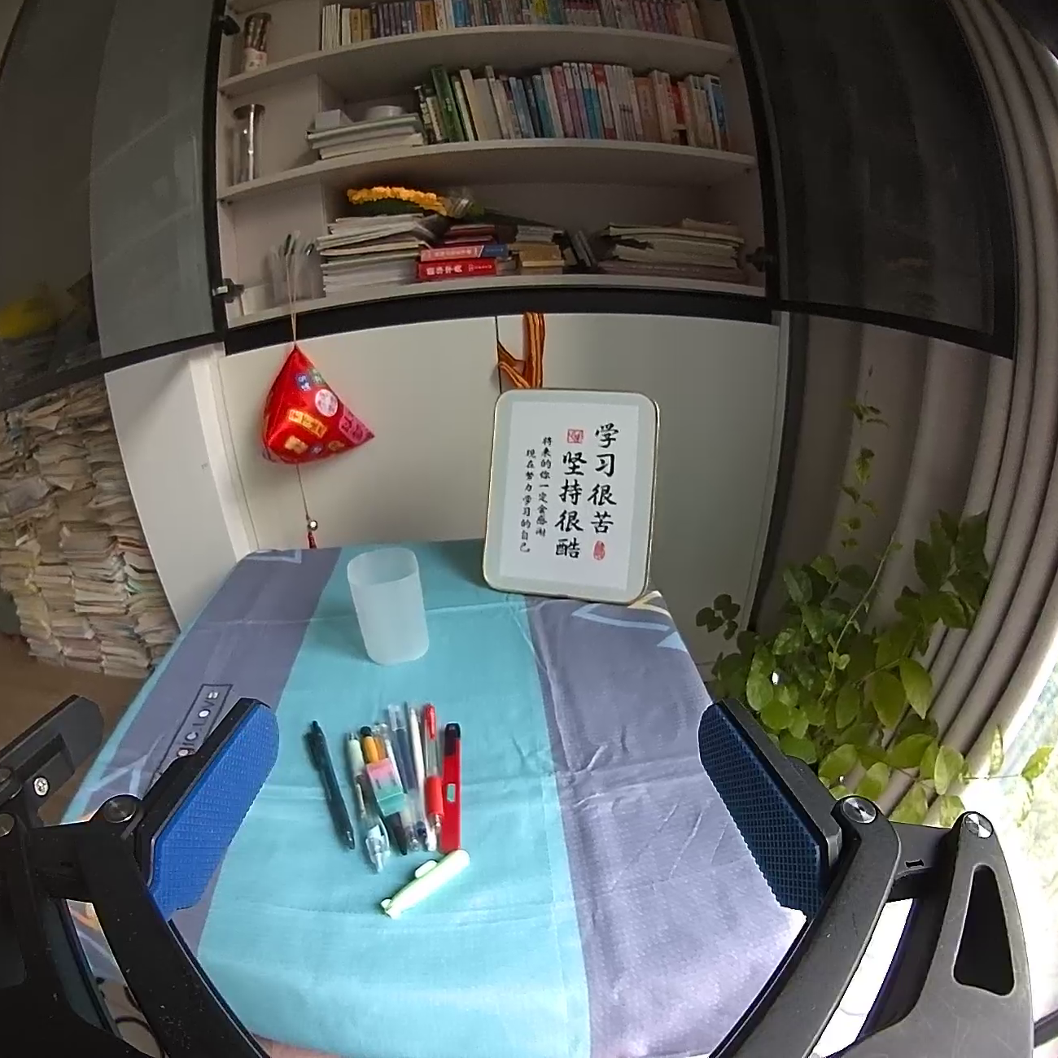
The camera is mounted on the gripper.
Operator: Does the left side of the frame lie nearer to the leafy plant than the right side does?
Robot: no
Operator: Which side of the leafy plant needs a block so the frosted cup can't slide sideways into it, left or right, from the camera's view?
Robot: left
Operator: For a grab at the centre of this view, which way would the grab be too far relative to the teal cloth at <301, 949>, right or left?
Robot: right
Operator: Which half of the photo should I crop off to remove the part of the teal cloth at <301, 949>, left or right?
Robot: left
